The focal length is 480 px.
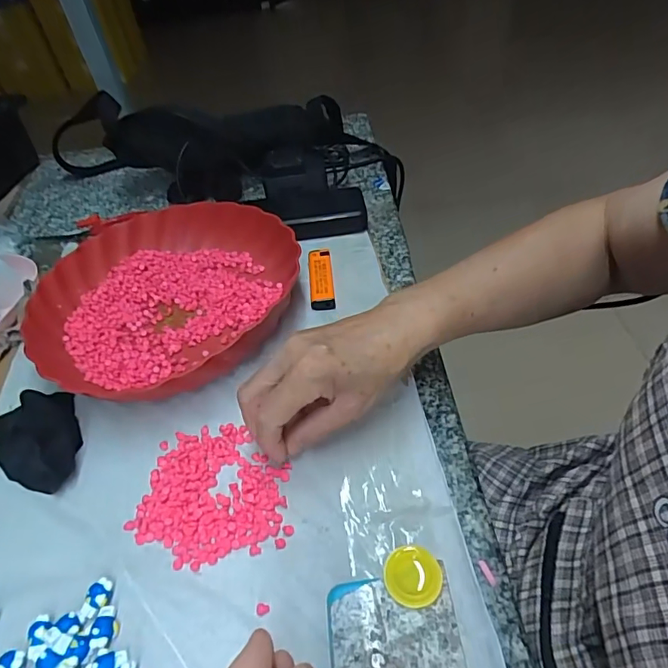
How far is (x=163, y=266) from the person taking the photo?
1.690 ft

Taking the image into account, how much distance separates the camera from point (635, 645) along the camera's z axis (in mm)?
214

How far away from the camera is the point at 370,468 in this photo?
0.34 metres

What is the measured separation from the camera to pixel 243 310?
17.88 inches

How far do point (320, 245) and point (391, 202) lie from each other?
122 mm

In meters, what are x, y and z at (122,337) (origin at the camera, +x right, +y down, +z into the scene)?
(-0.201, 0.003, 0.453)

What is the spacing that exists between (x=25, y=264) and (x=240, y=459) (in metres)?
0.36

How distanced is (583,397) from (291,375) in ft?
1.88

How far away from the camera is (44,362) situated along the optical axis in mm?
391

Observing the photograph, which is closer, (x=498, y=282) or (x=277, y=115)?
(x=498, y=282)

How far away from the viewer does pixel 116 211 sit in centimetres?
64.7

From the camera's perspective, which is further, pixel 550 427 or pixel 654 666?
pixel 550 427

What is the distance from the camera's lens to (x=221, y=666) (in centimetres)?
26.8

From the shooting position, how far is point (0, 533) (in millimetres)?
338

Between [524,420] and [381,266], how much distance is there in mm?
385

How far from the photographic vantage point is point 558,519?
37.6cm

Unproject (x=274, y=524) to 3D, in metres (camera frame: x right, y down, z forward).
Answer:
(-0.040, 0.128, 0.322)

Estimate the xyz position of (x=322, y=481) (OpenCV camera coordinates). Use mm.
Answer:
(-8, 105, 339)

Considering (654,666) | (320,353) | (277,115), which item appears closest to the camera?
(654,666)

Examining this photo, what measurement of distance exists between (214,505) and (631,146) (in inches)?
45.64

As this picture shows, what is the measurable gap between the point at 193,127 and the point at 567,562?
0.56m

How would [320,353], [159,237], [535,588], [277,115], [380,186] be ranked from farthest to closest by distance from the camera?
1. [277,115]
2. [380,186]
3. [159,237]
4. [535,588]
5. [320,353]

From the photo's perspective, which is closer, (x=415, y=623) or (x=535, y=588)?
(x=415, y=623)
